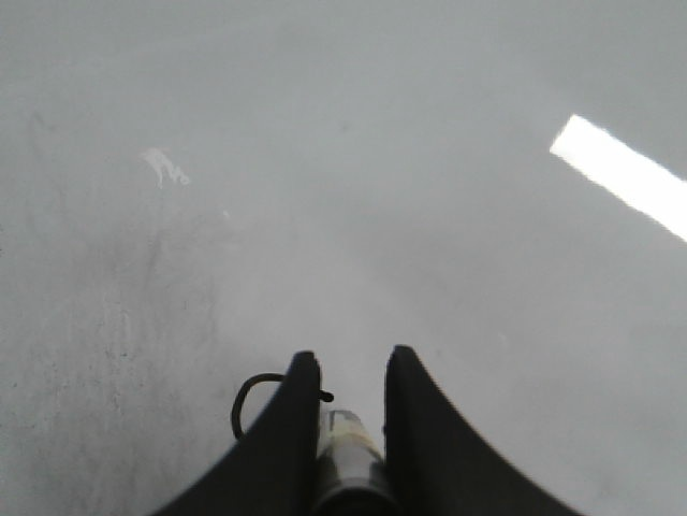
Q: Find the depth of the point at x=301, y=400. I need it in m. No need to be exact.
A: 0.09 m
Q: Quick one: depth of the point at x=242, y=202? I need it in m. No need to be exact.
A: 0.23 m
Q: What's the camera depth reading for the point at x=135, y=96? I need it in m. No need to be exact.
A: 0.25 m
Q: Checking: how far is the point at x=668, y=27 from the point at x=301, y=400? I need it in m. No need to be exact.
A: 0.21 m
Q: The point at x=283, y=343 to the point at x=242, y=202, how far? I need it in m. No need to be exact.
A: 0.06 m
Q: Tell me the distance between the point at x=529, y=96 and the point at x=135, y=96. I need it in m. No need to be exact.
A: 0.18 m
